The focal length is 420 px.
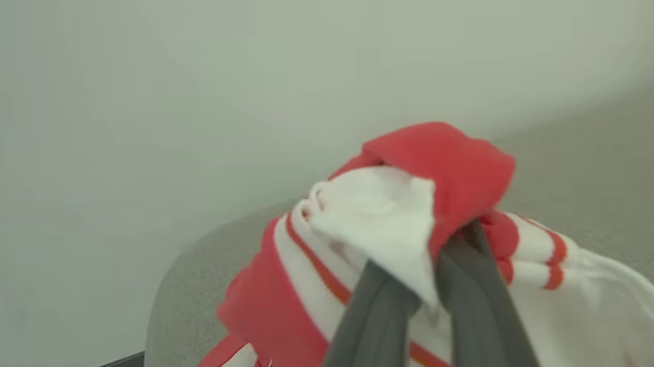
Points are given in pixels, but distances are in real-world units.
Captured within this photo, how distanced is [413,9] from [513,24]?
0.442 ft

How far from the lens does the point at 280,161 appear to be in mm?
565

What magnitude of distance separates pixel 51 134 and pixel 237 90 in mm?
194

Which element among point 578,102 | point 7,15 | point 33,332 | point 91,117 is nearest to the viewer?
point 7,15

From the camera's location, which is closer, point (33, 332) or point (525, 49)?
point (525, 49)

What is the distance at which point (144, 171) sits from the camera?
542 millimetres

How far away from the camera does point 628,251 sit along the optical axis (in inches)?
11.49

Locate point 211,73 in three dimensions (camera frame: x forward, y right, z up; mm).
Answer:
(477, -119, 117)

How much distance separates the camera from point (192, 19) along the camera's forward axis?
440mm

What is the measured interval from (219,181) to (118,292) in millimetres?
237

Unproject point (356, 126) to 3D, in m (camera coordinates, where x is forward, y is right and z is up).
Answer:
(0.548, 0.039, 0.073)

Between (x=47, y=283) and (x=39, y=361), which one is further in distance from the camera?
(x=39, y=361)

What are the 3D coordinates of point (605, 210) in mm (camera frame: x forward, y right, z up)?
(328, 239, -24)

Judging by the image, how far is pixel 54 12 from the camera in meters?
0.42

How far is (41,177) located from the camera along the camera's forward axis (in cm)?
52.4

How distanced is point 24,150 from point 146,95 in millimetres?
142

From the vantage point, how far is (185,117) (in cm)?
50.6

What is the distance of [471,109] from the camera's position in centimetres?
55.9

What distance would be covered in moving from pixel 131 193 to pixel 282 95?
22.0 centimetres

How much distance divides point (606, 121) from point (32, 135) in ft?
2.04

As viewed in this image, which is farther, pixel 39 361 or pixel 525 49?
pixel 39 361

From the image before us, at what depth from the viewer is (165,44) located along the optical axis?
1.485ft

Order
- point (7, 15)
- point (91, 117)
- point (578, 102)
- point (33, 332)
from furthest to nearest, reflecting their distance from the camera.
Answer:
point (33, 332) → point (578, 102) → point (91, 117) → point (7, 15)
